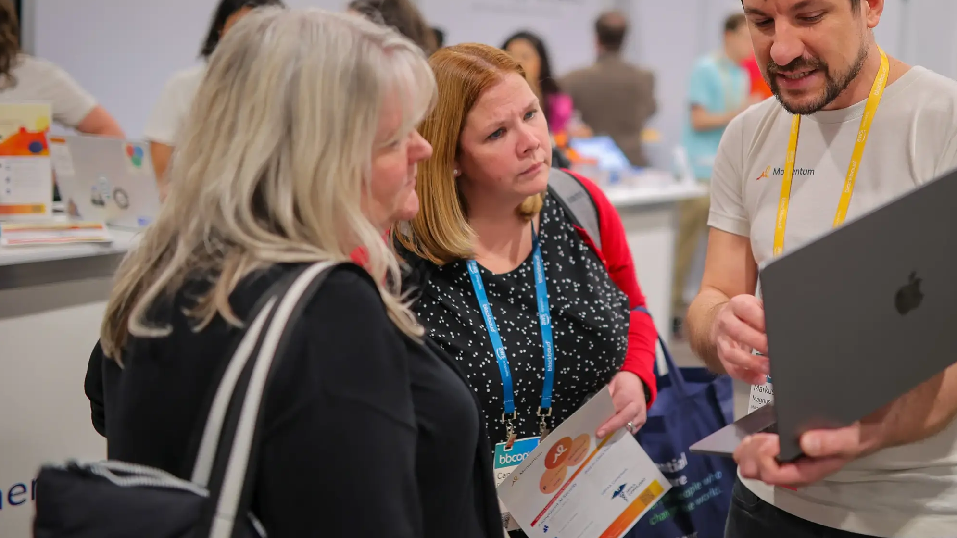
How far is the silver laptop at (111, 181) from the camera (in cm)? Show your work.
Edges: (56, 181), (156, 181)
Real size ≈ 30.6 cm
Apparent size = 156 - 56 = 100 px
Focal length ≈ 1010 px
Depth = focal length × real size / apparent size = 1010 × 30.6 / 100 = 309.1 cm
